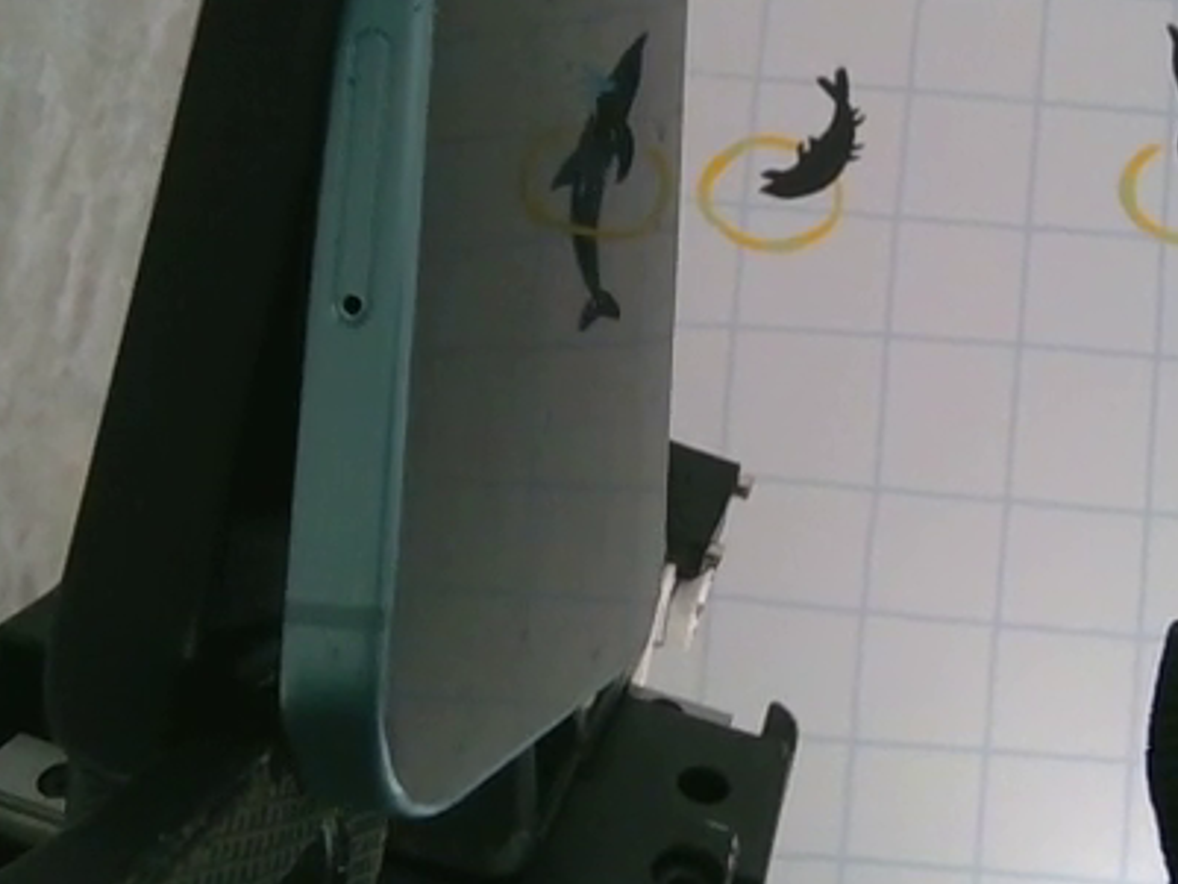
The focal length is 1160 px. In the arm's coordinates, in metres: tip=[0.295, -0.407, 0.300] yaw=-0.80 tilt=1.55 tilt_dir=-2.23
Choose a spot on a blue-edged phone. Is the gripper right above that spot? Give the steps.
Blue-edged phone: pixel (483, 424)
Where the gripper would land: (501, 660)
Offset right in the picture ~ 0.020 m
Offset up in the picture ~ -0.004 m
Picture right, in the arm's axes = (cos(yaw), sin(yaw)) = (cos(-0.80), sin(-0.80)) = (0.697, -0.717)
Picture up, in the arm's axes = (-sin(yaw), cos(yaw)) = (0.717, 0.697)
Move = offset right * picture right + offset up * picture up = 0.020 * (0.697, -0.717) + (-0.004) * (0.717, 0.697) = (0.011, -0.017) m
Target = tip + move = (0.295, -0.407) + (0.011, -0.017) = (0.306, -0.424) m
Distance to move = sqrt(0.011**2 + (-0.017)**2) = 0.02025 m
Lined up (within 0.02 m)? 0.02025 >= 0.02, so no
